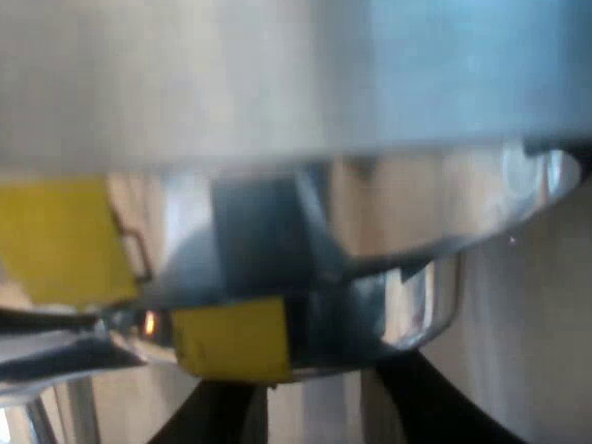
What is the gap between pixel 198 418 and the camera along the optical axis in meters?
0.077

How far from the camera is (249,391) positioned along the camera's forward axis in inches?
3.46

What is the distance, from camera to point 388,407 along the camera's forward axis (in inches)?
3.34

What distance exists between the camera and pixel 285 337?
85 mm

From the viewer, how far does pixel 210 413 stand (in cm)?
7.8

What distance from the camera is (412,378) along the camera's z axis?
0.280 feet

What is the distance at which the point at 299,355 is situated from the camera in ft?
0.280

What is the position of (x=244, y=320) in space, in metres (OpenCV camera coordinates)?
(-0.007, 0.013, 0.085)

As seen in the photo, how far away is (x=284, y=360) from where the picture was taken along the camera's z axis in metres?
0.085

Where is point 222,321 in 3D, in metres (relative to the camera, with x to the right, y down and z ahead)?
(-0.010, 0.014, 0.086)

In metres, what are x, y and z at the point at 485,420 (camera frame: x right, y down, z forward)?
(0.022, 0.023, 0.074)

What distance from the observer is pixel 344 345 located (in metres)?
0.087
